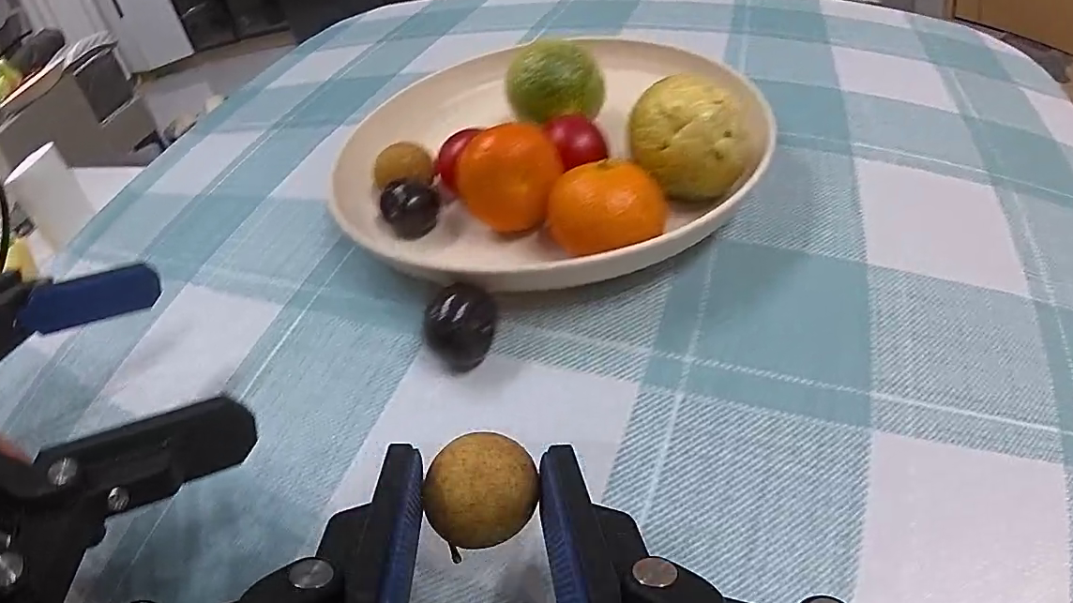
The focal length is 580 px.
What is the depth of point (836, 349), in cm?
15.7
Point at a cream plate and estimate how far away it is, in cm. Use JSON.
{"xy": [737, 201], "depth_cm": 17.3}
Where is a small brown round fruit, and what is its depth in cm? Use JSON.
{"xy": [481, 490], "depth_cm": 11.2}
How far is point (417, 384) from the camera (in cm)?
19.0
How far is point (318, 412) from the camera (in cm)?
19.2
